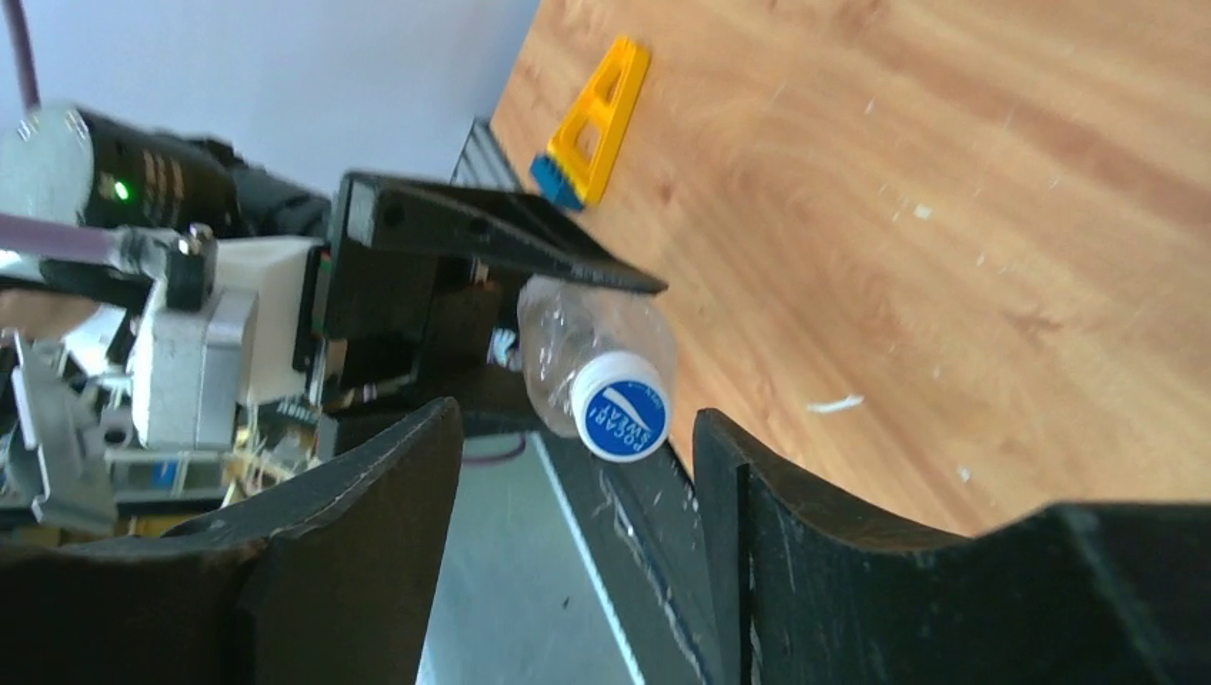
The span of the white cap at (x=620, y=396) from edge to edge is 2.8 cm.
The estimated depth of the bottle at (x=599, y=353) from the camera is 20.7 cm.
